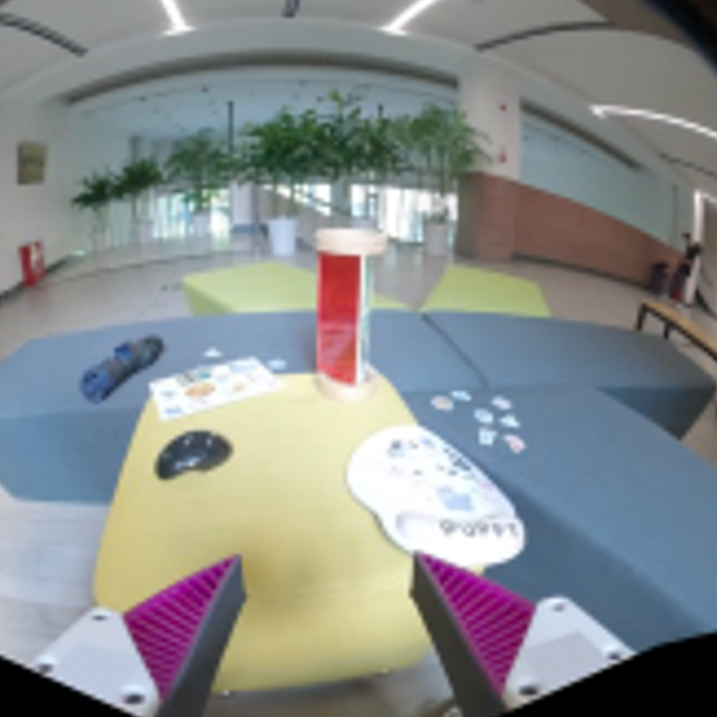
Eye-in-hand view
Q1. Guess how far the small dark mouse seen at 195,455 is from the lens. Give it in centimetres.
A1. approximately 42.9 centimeters

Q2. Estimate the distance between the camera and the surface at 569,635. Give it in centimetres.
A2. approximately 7.0 centimeters

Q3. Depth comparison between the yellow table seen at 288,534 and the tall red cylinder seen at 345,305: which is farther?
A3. the tall red cylinder

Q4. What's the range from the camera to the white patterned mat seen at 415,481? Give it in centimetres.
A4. approximately 43.1 centimeters

